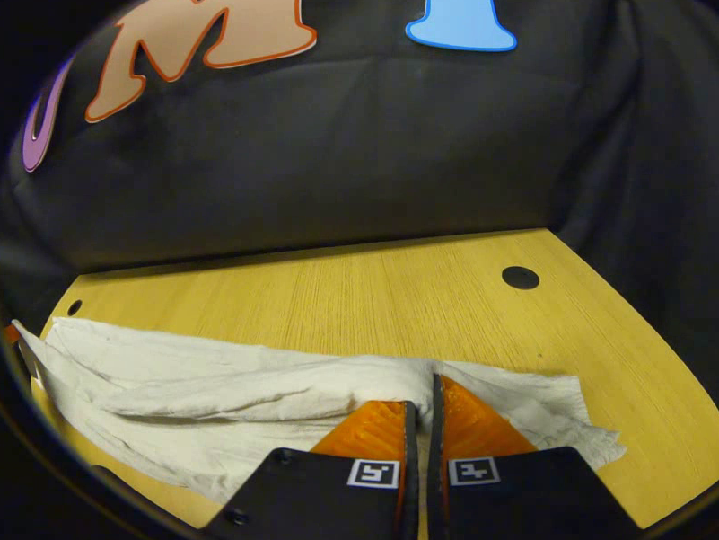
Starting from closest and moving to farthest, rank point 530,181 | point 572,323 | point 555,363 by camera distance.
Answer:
point 555,363 < point 572,323 < point 530,181

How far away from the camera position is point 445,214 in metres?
0.42

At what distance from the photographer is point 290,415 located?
0.480ft

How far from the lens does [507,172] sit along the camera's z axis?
37.4 cm

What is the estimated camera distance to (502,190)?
1.300ft

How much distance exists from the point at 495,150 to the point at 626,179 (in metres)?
0.37

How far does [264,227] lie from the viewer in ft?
1.35

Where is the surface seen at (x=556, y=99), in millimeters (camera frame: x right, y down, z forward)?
(283, -303, 290)

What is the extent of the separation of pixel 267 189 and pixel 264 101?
5.34 inches

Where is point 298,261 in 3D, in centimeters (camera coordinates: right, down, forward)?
(-9.9, -1.4, 45.6)

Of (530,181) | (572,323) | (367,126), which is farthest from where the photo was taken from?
(530,181)

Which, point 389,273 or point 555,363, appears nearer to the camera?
point 555,363

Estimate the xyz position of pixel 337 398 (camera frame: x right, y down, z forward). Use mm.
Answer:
(-14, 75, 137)

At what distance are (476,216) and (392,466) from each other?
436mm

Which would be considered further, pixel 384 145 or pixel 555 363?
pixel 384 145

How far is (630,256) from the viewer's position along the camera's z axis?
446mm

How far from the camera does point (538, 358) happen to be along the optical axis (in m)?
0.24

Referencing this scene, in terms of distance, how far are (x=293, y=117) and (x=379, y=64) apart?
131mm

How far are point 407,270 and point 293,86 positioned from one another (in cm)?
32.7

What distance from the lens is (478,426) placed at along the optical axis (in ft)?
0.28

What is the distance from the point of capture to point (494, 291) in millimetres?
342

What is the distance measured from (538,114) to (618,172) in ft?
0.89

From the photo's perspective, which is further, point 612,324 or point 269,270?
point 269,270
